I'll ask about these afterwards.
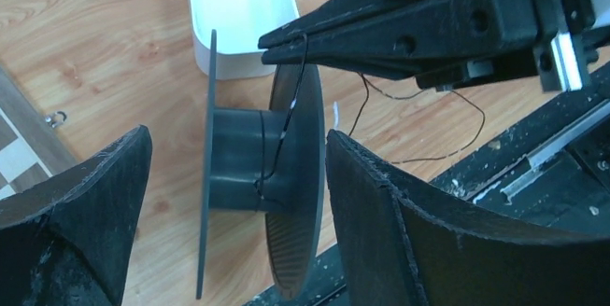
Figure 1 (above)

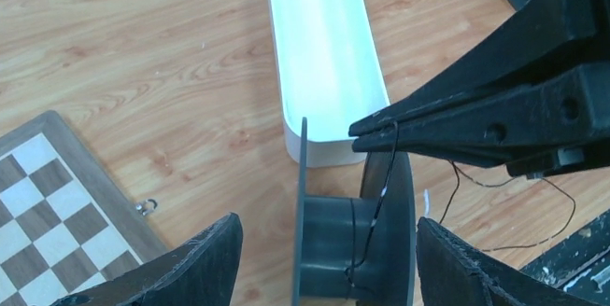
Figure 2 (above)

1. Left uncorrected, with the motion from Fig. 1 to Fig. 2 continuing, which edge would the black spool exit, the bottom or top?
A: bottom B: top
A
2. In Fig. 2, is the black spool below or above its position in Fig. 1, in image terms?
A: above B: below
B
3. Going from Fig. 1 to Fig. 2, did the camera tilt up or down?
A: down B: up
B
